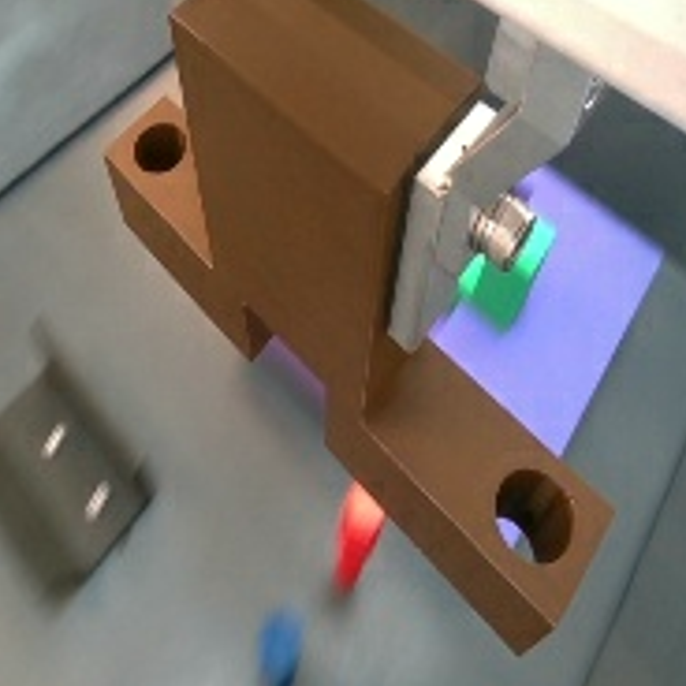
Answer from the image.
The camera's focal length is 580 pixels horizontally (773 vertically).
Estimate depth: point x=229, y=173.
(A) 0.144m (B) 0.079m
A

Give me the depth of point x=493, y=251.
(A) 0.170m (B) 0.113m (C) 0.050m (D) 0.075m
B

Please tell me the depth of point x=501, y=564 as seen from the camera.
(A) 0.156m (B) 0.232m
A

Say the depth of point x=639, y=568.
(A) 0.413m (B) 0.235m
A

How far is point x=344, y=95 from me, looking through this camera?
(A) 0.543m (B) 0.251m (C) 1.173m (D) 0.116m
D

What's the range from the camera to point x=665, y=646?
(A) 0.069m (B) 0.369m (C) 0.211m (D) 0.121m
B

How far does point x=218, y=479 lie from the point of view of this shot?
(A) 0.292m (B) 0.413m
B

